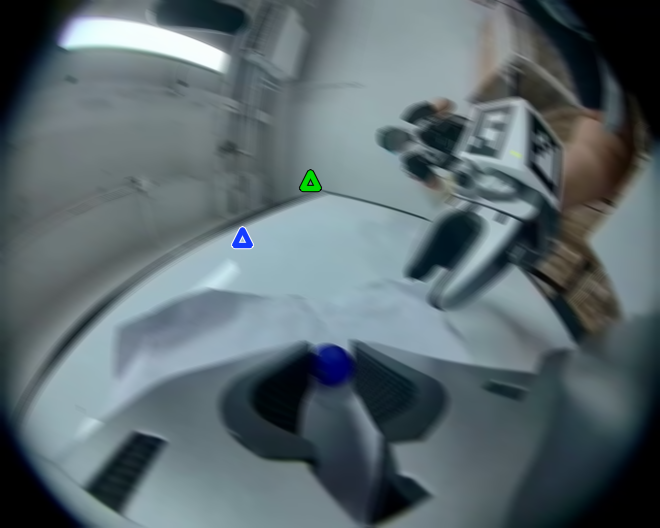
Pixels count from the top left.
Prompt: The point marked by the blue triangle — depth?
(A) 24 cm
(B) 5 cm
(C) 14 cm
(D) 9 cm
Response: A

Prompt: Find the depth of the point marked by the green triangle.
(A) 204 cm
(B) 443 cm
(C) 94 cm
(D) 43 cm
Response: A

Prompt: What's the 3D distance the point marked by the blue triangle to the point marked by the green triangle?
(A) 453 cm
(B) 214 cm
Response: B

